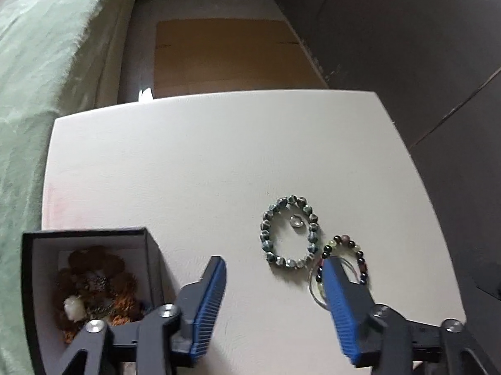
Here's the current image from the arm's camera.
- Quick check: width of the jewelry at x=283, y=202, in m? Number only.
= 0.053
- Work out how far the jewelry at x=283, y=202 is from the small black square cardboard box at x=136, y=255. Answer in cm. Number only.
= 13.6
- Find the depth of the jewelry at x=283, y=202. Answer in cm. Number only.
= 23.5
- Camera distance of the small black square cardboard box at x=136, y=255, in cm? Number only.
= 16.7
